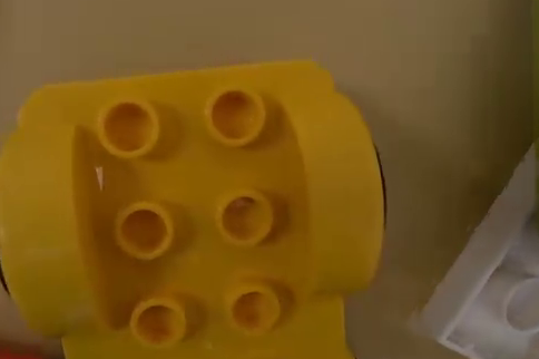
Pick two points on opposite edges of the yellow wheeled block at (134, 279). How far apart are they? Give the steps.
Real size ~ 5.1 cm
Edge pixels: (6, 279), (369, 279)
Size in pixels = 369 - 6 = 363 px
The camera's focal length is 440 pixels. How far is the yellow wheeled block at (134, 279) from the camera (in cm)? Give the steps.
Distance = focal length * real size / size in pixels = 440 * 5.1 / 363 = 6.2 cm
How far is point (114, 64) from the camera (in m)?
0.086
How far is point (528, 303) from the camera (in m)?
0.089
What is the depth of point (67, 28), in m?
0.083
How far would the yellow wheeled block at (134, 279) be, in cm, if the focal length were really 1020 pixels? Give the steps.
Distance = focal length * real size / size in pixels = 1020 * 5.1 / 363 = 14.3 cm
